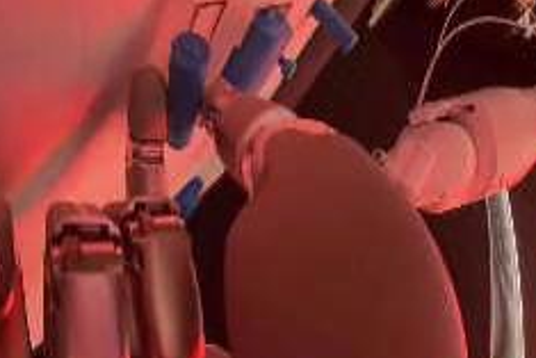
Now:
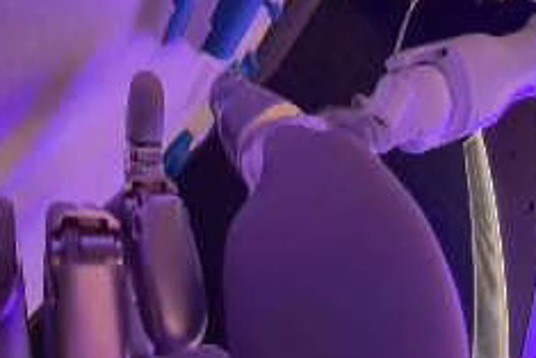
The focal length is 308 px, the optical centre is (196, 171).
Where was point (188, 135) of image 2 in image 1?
[197, 182]
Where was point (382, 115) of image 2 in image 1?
[403, 173]
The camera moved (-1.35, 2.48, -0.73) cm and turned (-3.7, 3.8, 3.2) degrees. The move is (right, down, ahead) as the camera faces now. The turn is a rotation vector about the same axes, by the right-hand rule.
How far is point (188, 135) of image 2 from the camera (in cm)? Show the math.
In image 1: (197, 182)
Lens distortion: too large to triangulate
Depth by eye ≈ 38.2 cm
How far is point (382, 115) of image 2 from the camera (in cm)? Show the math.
In image 1: (403, 173)
Lens distortion: too large to triangulate
Depth by eye ≈ 33.5 cm
